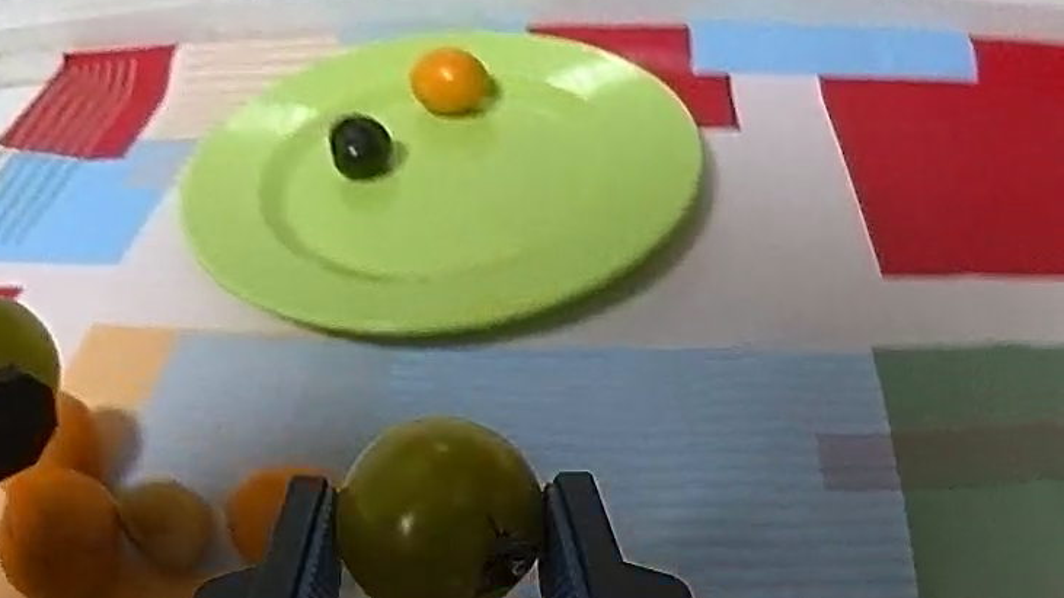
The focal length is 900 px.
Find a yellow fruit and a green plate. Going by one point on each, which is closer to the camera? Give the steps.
Yellow fruit: pixel (162, 515), depth: about 24.1 cm
Green plate: pixel (510, 213), depth: about 36.2 cm
Comparison: 24.1 < 36.2
Closer to the camera: yellow fruit
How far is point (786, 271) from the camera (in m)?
0.321
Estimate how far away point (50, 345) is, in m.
0.151
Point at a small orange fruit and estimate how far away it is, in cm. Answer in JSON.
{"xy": [453, 82], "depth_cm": 41.2}
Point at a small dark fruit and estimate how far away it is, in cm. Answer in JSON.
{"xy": [355, 141], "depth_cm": 38.1}
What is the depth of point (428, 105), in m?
0.421
